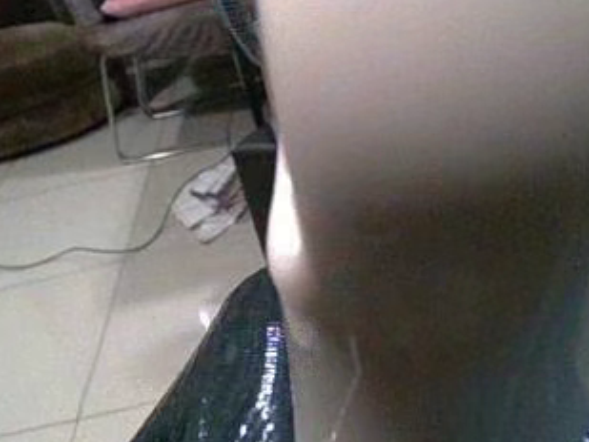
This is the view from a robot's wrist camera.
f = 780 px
**What distance is there between the spot at 372,63 and the spot at 216,416?
A) 1.8 inches
B) 1.2 inches**
B)

**What's the range from the camera to the spot at 281,368?
A) 3.6 inches
B) 2.5 inches**
B)

**Calculate the distance from the spot at 281,368 to the spot at 225,334.**
0.3 inches.

**how far away is the spot at 216,416 from the camera in this shot
A) 2.5 inches
B) 3.7 inches**
A)

**Camera distance of the spot at 393,40?
A) 2.9 inches
B) 2.0 inches**
B)

**I want to know how far the spot at 372,63 is from the camera.
A) 1.0 inches
B) 1.4 inches
C) 0.7 inches
D) 2.0 inches**
D)

**Quick one: depth of the spot at 267,374?
A) 2.5 inches
B) 0.7 inches
C) 1.1 inches
D) 1.7 inches**
A)

